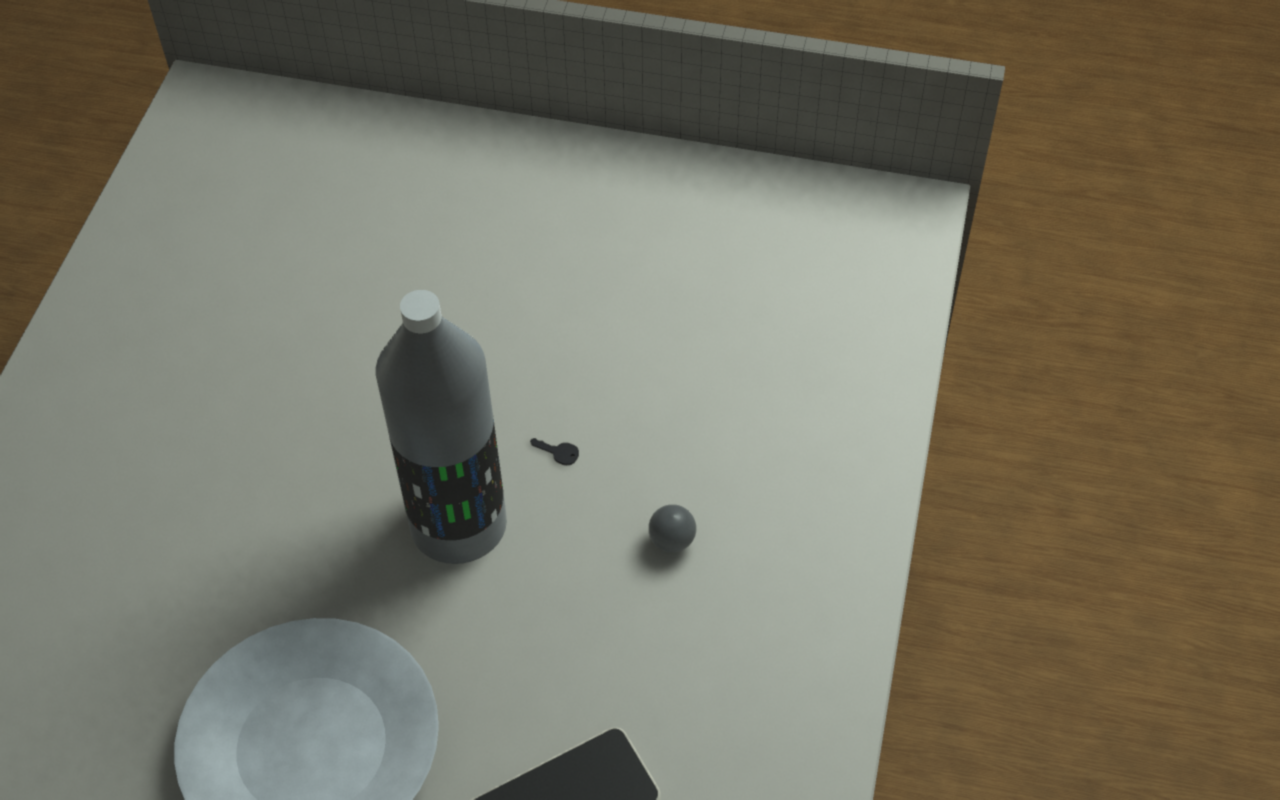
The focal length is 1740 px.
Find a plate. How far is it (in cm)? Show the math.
Position in the image: (309, 718)
Edge pixels: (184, 708), (436, 708)
Size in the image = 436 − 184 = 252 px
Actual size ≈ 20.9 cm
Distance = focal length × actual size ÷ size in the image = 1740 × 20.9 ÷ 252 = 144.3 cm
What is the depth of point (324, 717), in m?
1.456
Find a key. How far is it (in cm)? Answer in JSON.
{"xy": [559, 451], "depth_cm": 161.2}
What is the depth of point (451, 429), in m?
1.383
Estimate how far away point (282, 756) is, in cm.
143.5
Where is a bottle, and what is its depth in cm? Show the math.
Position in the image: (442, 433)
Edge pixels: (389, 437), (492, 415)
Size in the image = √((492 − 389)² + (437 − 415)²) = 105 px
Actual size ≈ 8.6 cm
Distance = focal length × actual size ÷ size in the image = 1740 × 8.6 ÷ 105 = 142.5 cm
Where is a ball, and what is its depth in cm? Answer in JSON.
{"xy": [672, 528], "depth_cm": 151.9}
